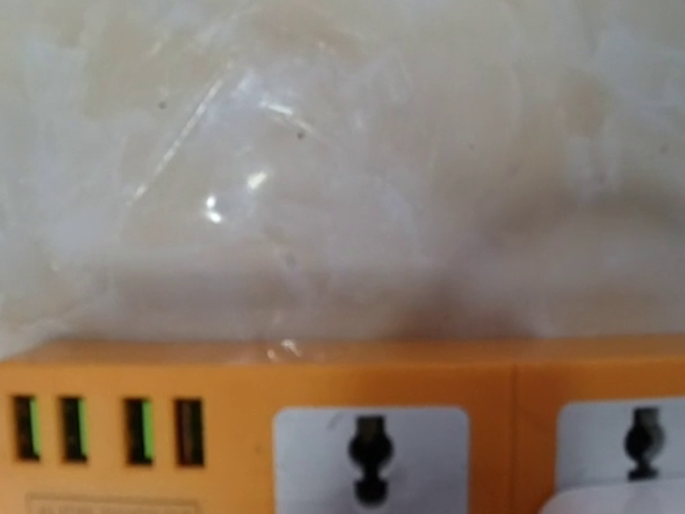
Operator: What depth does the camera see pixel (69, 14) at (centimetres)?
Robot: 14.9
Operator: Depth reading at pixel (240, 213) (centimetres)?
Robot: 14.8
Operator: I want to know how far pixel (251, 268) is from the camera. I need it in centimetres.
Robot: 14.8
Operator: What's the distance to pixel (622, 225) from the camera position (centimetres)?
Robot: 14.6
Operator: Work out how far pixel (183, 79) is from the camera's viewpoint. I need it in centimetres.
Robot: 14.9
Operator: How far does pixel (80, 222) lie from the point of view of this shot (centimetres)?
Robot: 14.9
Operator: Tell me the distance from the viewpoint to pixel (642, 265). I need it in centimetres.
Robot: 14.6
